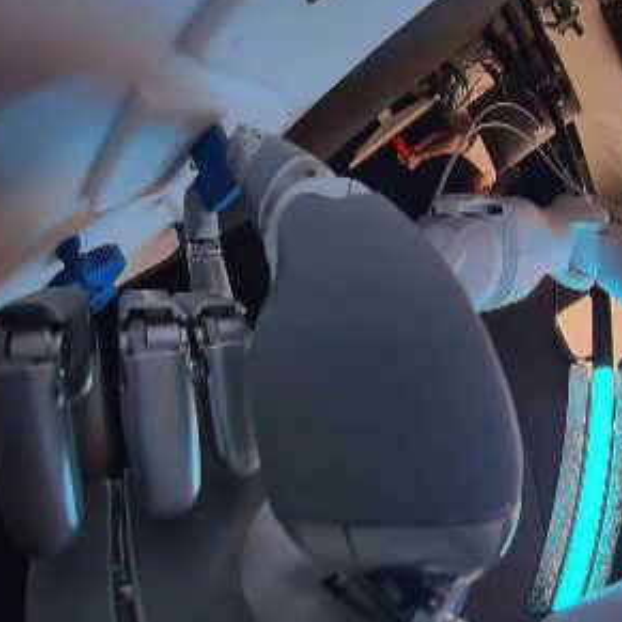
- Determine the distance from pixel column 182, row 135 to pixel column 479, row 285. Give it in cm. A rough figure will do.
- 28 centimeters
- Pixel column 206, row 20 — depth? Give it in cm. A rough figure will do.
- 6 centimeters
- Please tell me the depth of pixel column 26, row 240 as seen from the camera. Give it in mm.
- 78 millimeters
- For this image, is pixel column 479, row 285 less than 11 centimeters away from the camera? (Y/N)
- N
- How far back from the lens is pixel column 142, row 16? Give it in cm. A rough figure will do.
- 5 centimeters
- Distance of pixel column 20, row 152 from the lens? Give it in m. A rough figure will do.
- 0.05 meters
